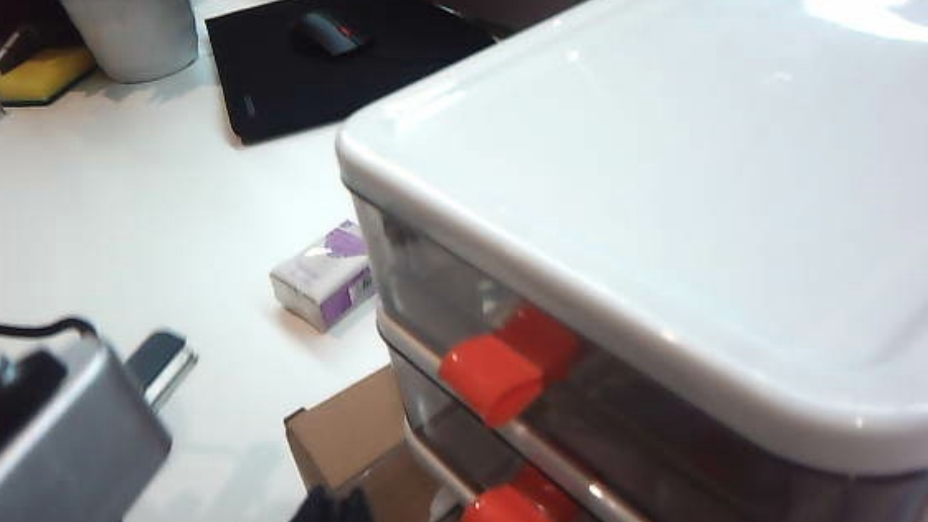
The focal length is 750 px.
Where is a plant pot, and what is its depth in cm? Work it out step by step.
Pixel: (132, 18)
Opposite edges: (81, 33), (192, 16)
Span in the image = sqrt((192 - 81)**2 + (33 - 16)**2) = 112 px
Real span ~ 12.9 cm
Distance from the camera = focal length * real span / span in the image = 750 * 12.9 / 112 = 86.4 cm
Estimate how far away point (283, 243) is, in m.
0.587
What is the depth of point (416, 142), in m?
0.166
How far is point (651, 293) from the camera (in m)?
0.116
